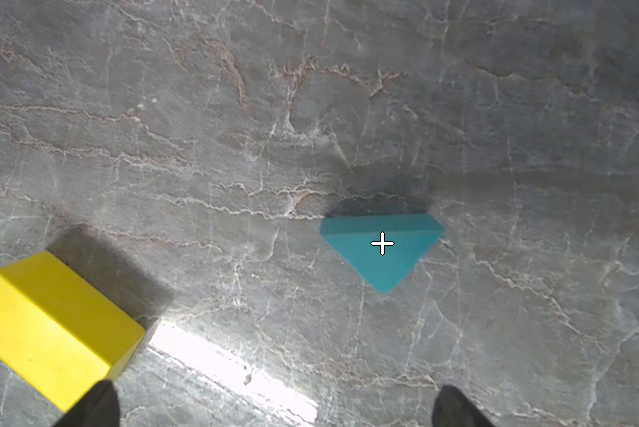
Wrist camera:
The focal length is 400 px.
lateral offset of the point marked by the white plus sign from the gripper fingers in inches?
right: 1.5
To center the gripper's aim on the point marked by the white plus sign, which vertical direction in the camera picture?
up
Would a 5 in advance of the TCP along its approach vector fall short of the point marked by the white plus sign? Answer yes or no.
no
